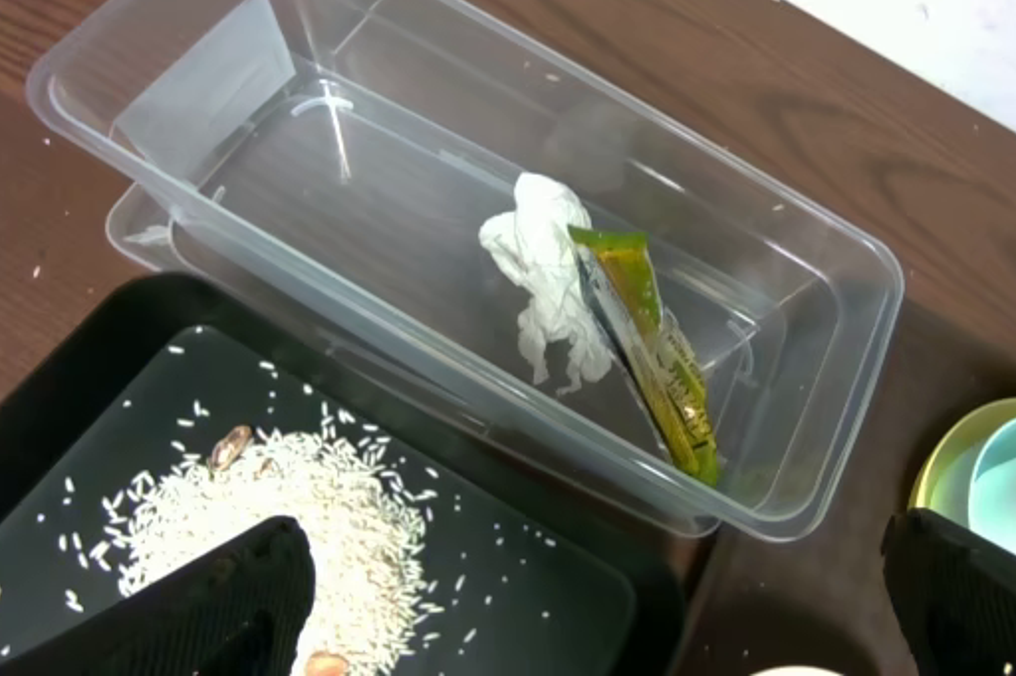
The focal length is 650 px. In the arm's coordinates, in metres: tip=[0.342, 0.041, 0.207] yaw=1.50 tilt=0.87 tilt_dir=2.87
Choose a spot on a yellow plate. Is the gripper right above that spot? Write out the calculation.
Yellow plate: at (979, 425)
Going straight down, the gripper lands at: (480, 571)
Error right in the image ≈ 0.256 m
Error up in the image ≈ 0.074 m
Image right, in the arm's axes = (cos(yaw), sin(yaw)) = (cos(1.50), sin(1.50)) = (0.071, 0.997)
Image up, in the arm's axes = (-sin(yaw), cos(yaw)) = (-0.997, 0.071)
Move = error right × image right + error up × image up = 0.256 × (0.071, 0.997) + 0.074 × (-0.997, 0.071) = (-0.056, 0.260) m
Goal = tip + move = (0.342, 0.041) + (-0.056, 0.260) = (0.286, 0.301) m
Length of the move = √((-0.056)² + 0.260²) = 0.266 m
Lined up (within 0.02 m)? 0.266 ≥ 0.02, so no
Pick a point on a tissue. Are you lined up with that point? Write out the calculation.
Tissue: at (524, 240)
Going straight down, the gripper lands at: (480, 571)
Error right in the image ≈ 0.008 m
Error up in the image ≈ 0.147 m
Image right, in the arm's axes = (cos(yaw), sin(yaw)) = (cos(1.50), sin(1.50)) = (0.071, 0.997)
Image up, in the arm's axes = (-sin(yaw), cos(yaw)) = (-0.997, 0.071)
Move = error right × image right + error up × image up = 0.008 × (0.071, 0.997) + 0.147 × (-0.997, 0.071) = (-0.146, 0.018) m
Goal = tip + move = (0.342, 0.041) + (-0.146, 0.018) = (0.196, 0.059) m
Length of the move = √((-0.146)² + 0.018²) = 0.147 m
Lined up (within 0.02 m)? 0.147 ≥ 0.02, so no
